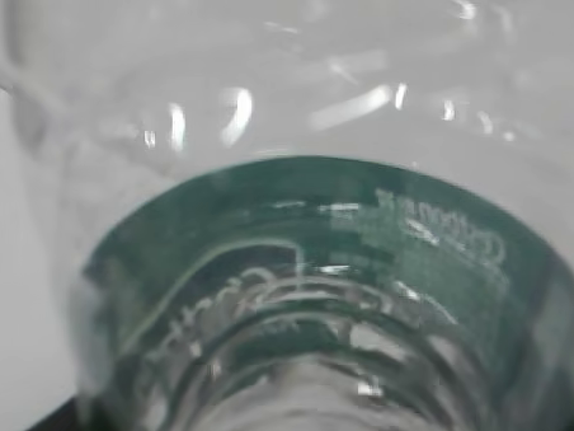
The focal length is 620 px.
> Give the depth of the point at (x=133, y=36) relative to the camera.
38.1 cm
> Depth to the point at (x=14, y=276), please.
50.7 cm
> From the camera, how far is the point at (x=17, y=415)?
41.1 cm
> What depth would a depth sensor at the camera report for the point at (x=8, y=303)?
48.4 cm
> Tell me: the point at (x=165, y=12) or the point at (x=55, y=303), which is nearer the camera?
The point at (x=165, y=12)
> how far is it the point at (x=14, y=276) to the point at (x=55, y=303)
5.3 cm
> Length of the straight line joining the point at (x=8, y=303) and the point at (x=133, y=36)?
23.3 cm
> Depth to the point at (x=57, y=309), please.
47.0 cm
